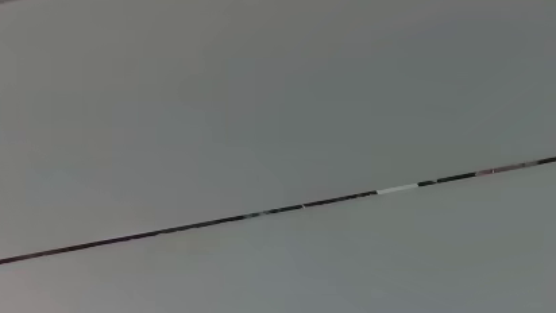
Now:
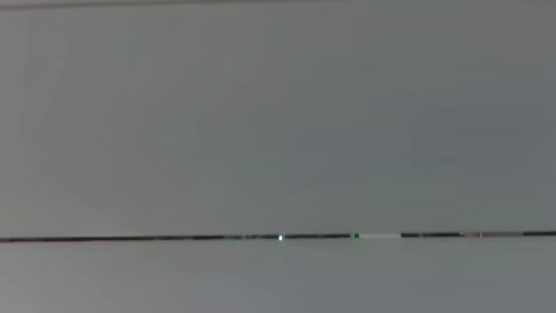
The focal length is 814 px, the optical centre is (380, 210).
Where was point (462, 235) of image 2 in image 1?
[474, 175]
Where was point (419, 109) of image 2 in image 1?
[401, 49]
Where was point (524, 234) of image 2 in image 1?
[538, 162]
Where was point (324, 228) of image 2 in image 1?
[330, 193]
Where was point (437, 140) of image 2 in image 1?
[428, 79]
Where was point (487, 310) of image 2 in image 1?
[513, 249]
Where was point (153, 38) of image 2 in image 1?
[102, 21]
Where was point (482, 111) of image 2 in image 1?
[468, 39]
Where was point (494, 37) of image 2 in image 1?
out of view
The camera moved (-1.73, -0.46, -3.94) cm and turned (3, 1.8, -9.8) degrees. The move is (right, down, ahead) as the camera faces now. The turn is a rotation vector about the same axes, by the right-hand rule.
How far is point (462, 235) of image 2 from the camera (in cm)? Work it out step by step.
Match in image 1: (474, 175)
Lens distortion: small
With the camera's turn undone = (474, 175) rotated by (-3, -1.8, 9.8) degrees = (449, 232)
Parallax in x = 449 − 462 = -13 px
Pixels from centre = 449 − 380 = 69 px
Depth = (focal length × move right − pixels from centre × move ahead) / parallax = (814 × (-1.73) − 69 × (-3.94)) / (-13) = (-1408.22 − (-271.86)) / (-13) = -1136.36 / (-13) = 87.4 cm
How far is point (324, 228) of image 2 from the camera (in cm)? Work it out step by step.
Match in image 1: (330, 193)
Lens distortion: small
With the camera's turn undone = (330, 193) rotated by (-3, -1.8, 9.8) degrees = (304, 225)
Parallax in x = 304 − 324 = -20 px
Pixels from centre = 304 − 380 = -76 px
Depth = (focal length × move right − pixels from centre × move ahead) / parallax = (814 × (-1.73) − (-76) × (-3.94)) / (-20) = (-1408.22 − 299.44) / (-20) = -1707.66 / (-20) = 85.4 cm
